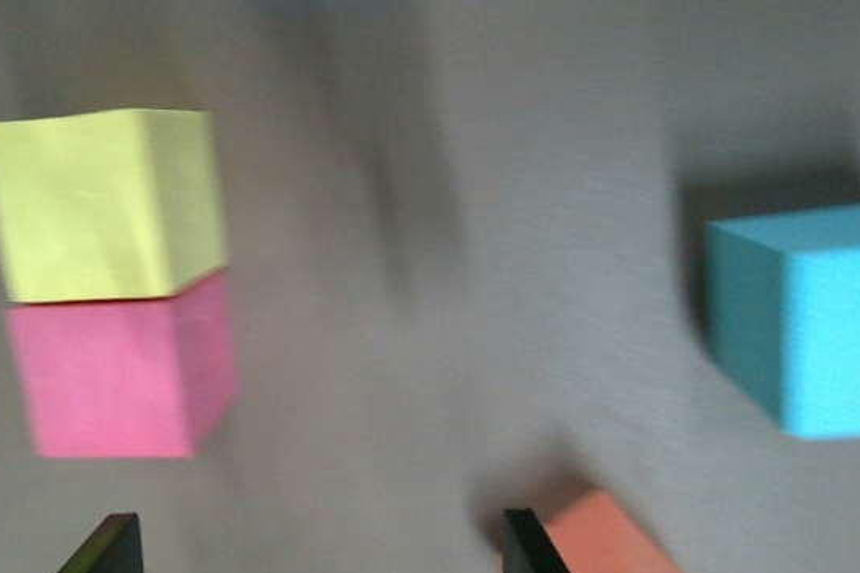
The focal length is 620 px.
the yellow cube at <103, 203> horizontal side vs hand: Left.
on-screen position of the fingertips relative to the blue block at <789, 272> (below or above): Below.
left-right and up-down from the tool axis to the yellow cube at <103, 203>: 7.5 centimetres to the left, then 8.5 centimetres up.
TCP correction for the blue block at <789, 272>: 13.7 centimetres to the right, then 6.4 centimetres up.
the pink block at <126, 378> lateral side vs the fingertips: Left.
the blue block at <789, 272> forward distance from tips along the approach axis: 2.2 centimetres.
